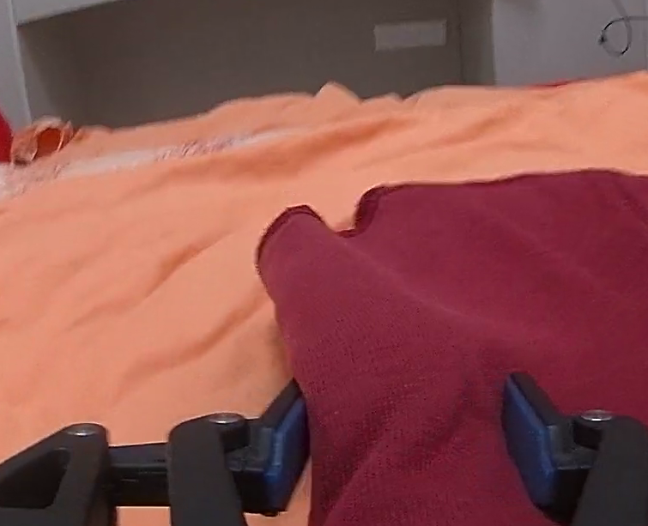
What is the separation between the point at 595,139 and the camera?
0.48 m

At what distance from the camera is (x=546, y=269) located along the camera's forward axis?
20.9 centimetres

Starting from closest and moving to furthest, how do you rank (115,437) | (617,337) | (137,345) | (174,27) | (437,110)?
(617,337) → (115,437) → (137,345) → (437,110) → (174,27)

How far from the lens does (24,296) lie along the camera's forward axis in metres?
0.36

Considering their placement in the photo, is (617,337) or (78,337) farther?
(78,337)

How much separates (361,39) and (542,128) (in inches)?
65.89

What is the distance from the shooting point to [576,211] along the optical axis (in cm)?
23.6

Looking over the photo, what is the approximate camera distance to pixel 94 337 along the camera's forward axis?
1.024 feet

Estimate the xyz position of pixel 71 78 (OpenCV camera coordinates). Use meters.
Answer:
(-0.840, -0.586, 1.936)

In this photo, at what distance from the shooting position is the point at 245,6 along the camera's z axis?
2021 millimetres

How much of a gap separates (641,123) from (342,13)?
1724 millimetres

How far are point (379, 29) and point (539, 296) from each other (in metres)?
2.02

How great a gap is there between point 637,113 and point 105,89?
2.00 metres

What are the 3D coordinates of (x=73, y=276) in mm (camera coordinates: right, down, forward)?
(-156, 9, 378)

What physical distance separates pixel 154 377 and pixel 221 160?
0.864ft

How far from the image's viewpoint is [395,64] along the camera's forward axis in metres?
2.10

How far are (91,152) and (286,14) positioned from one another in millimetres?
1211

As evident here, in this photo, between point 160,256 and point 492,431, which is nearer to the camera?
point 492,431

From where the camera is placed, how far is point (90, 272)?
14.94 inches

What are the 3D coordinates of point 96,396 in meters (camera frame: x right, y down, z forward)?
(-0.098, 0.057, 0.260)

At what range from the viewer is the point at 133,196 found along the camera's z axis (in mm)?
465

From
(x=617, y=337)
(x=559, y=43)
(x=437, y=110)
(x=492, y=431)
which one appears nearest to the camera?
(x=492, y=431)
